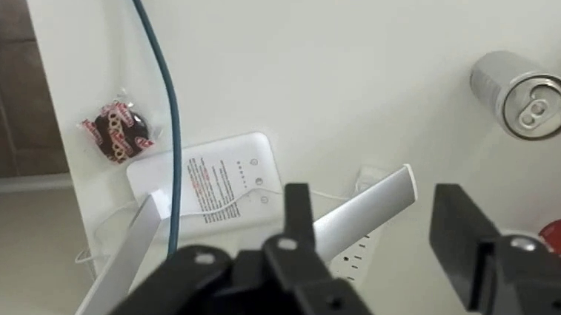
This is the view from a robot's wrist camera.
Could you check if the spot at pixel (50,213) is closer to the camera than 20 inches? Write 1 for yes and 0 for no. 0
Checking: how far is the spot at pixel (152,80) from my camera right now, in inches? 25 inches
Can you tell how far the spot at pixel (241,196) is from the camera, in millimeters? 649 millimeters
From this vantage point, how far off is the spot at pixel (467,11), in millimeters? 555 millimeters
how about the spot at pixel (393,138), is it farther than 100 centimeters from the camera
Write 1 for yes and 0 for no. 0
